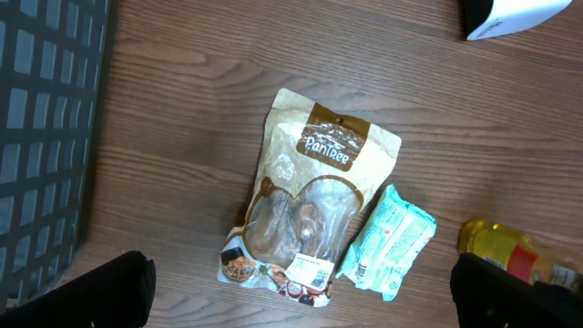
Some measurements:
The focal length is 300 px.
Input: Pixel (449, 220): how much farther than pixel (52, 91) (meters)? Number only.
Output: 0.153
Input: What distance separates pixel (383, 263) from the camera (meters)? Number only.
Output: 0.348
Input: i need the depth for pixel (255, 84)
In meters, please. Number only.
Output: 0.339
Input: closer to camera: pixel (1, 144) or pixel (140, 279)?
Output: pixel (140, 279)
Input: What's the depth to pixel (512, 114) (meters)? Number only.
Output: 0.366
